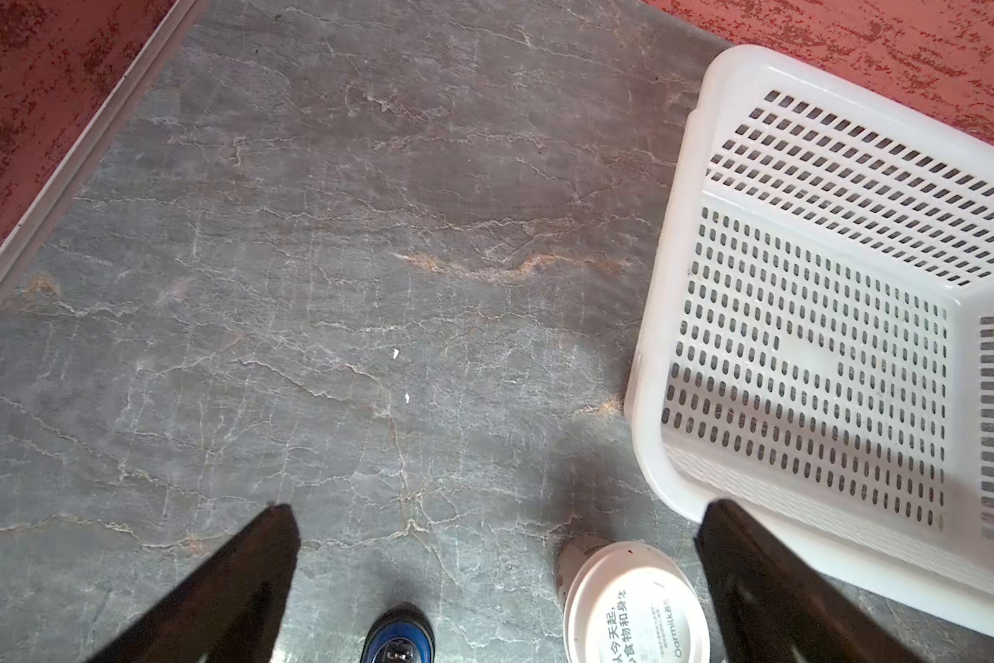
how to center the jaws on the small round white-lidded yogurt cup? left or right, up or down, how much
A rough figure will do. Answer: 7 cm right, then 14 cm down
sideways offset the basket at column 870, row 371 vs gripper
A rough figure will do. Answer: 29 cm right
how far in front of the tool tip is the basket, along the approach
A rough figure will do. Answer: ~21 cm
Compute the distance along the gripper's forward axis from the finger tips to the small round white-lidded yogurt cup. A rough figure will do. Answer: ~6 cm
